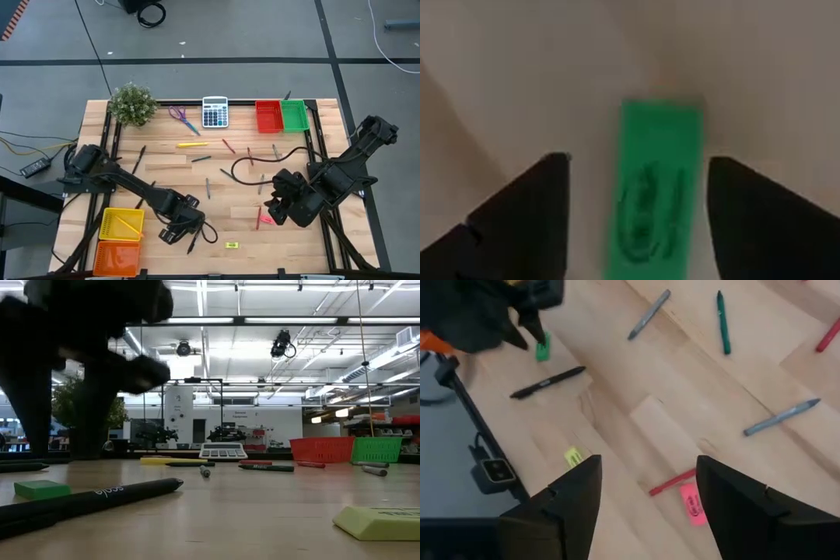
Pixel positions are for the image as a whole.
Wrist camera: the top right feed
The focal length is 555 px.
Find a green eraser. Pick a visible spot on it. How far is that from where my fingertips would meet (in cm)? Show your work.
Where the fingertips would meet: at (649, 187), depth ~ 11.0 cm
Green eraser: at (656, 197), depth ~ 14.0 cm
Forward = object depth - fingertip depth = 14.0 - 11.0 = 3.0 cm
Right of the fingertips ~ 0.5 cm
Down from the fingertips ~ 0.8 cm
Distance = sqrt(forward**2 + right**2 + down**2) = sqrt(3.0**2 + 0.5**2 + 0.8**2) = 3.1 cm
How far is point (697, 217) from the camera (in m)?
0.147
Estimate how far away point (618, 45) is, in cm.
13.9
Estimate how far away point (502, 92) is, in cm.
13.8
